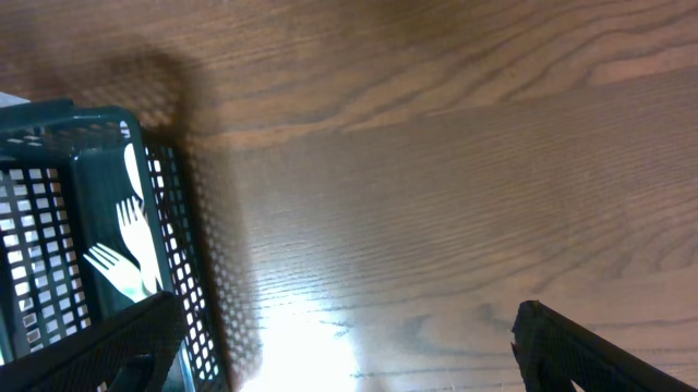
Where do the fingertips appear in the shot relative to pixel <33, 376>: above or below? In the shot, the fingertips are above pixel <33, 376>.
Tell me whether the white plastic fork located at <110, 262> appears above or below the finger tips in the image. In the image, the white plastic fork located at <110, 262> is above the finger tips.
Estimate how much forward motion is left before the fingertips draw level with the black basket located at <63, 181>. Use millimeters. Estimated 212 mm.
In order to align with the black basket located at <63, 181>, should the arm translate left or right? Pretty sure it's left.
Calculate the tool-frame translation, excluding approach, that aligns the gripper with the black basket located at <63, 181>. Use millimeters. The in-plane displacement from the gripper axis to the black basket located at <63, 181> amounts to 250 mm left and 46 mm down.
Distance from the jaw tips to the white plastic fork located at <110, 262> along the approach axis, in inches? Approximately 7.3 in.
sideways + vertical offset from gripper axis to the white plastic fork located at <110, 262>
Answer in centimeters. Move the gripper 21.0 cm left and 11.4 cm down.
